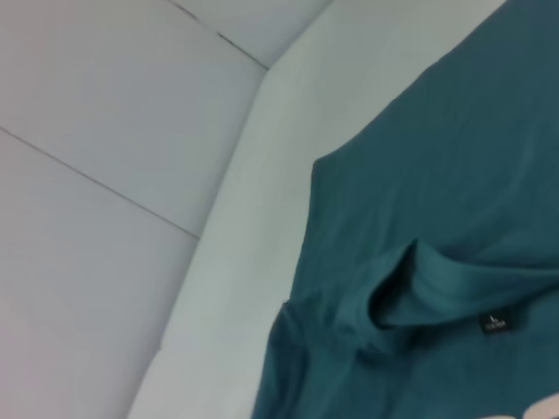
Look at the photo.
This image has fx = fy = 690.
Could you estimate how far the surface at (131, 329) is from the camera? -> 40 inches
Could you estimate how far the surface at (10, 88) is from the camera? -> 41 inches
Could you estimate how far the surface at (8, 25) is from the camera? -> 43 inches
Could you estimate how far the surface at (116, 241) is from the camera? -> 41 inches
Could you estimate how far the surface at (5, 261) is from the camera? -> 38 inches
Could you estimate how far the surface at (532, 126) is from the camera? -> 18 inches
